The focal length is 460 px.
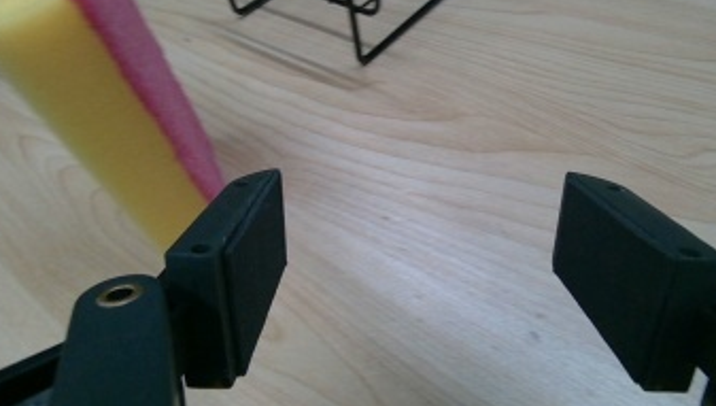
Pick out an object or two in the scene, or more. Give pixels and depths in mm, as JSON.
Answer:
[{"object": "sponge", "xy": [71, 81], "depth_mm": 120}]

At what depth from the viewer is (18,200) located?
0.23m

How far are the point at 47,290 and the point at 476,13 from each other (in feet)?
0.84

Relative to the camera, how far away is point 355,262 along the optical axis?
0.588 ft

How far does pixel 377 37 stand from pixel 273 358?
0.614 ft

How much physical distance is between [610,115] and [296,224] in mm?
150

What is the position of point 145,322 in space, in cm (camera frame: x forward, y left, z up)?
(6.4, 2.8, -1.6)

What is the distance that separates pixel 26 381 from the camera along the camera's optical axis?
0.216 ft

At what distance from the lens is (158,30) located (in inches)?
12.05

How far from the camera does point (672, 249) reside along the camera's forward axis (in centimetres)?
7.0

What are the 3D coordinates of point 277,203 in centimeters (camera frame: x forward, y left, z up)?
(10.1, 1.7, 0.0)

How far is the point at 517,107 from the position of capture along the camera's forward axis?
0.22 meters

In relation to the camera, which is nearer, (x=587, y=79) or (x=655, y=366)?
(x=655, y=366)

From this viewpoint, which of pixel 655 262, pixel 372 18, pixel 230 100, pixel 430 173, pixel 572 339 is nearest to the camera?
pixel 655 262

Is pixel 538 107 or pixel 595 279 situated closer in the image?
pixel 595 279

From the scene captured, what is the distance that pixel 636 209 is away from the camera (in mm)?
83

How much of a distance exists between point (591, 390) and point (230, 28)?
0.28 meters

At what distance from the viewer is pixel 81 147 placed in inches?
5.29
